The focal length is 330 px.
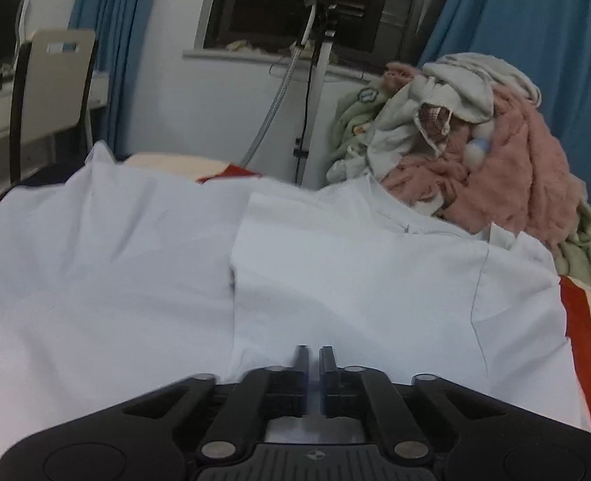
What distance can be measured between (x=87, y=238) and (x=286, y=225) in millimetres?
154

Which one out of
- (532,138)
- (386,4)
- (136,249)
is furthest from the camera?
(386,4)

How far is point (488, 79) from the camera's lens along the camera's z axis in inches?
32.24

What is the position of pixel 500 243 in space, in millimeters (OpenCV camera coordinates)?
(199, -1, 277)

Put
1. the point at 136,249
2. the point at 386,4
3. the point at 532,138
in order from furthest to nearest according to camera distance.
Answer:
the point at 386,4 > the point at 532,138 > the point at 136,249

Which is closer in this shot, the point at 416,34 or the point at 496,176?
the point at 496,176

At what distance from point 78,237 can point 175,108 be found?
4.728ft

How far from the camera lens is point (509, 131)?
728 millimetres

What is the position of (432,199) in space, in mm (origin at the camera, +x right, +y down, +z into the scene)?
(387, -124, 880)

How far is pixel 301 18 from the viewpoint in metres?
1.29

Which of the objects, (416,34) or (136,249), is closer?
(136,249)

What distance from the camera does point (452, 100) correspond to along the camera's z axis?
81.1 centimetres

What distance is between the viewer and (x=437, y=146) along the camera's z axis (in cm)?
86.1

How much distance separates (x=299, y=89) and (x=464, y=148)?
67.3cm

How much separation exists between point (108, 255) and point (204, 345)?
0.337 ft

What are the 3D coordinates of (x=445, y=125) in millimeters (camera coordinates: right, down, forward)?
(405, -328, 805)

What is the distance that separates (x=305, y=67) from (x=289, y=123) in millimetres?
241

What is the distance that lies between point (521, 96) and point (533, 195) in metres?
0.32

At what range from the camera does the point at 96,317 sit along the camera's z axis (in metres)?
0.16

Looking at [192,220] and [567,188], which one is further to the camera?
[567,188]

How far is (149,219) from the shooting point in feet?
0.79

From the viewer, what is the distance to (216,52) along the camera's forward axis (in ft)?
4.26

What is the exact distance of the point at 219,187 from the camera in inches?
10.21
